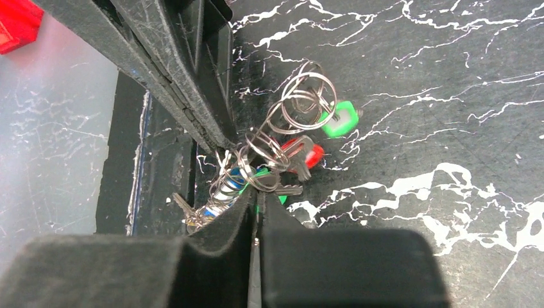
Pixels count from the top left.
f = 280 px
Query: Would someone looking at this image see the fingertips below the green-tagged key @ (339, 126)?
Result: Yes.
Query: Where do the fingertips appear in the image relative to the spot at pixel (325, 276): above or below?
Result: In the image, the fingertips are above the spot at pixel (325, 276).
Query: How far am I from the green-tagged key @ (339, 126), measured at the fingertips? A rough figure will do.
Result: Distance is 7 cm.
